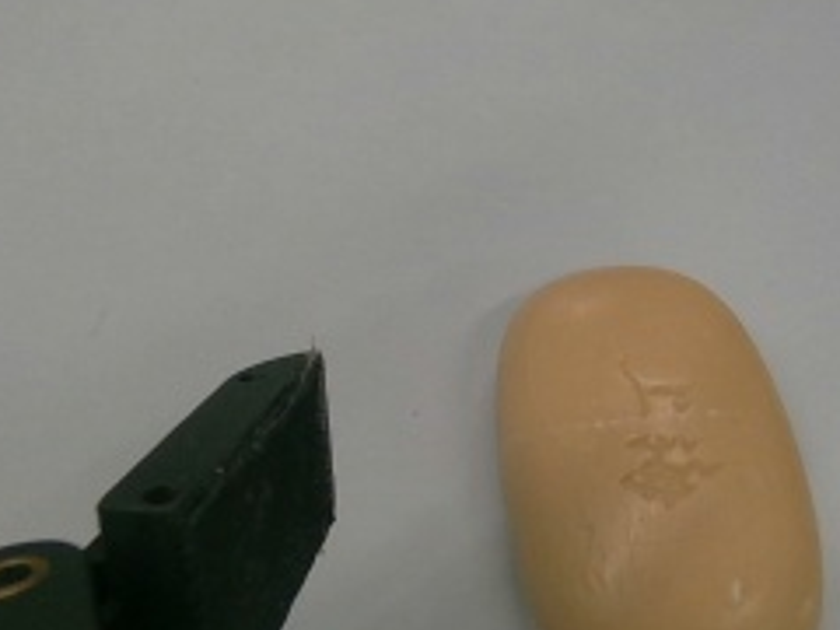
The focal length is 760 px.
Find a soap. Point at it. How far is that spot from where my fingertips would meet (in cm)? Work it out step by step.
Where the fingertips would meet: pixel (586, 404), depth ≈ 11.4 cm
Soap: pixel (663, 491), depth ≈ 13.4 cm
Ahead = object depth - fingertip depth = 13.4 - 11.4 = 2.0 cm
Right of the fingertips ≈ 1.5 cm
Down from the fingertips ≈ 1.7 cm
Straight-line distance = √(ahead² + right² + down²) = √(2.0² + 1.5² + 1.7²) = 3.0 cm
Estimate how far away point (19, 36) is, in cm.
23.8
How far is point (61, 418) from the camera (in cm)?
16.8
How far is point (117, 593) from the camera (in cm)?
6.6
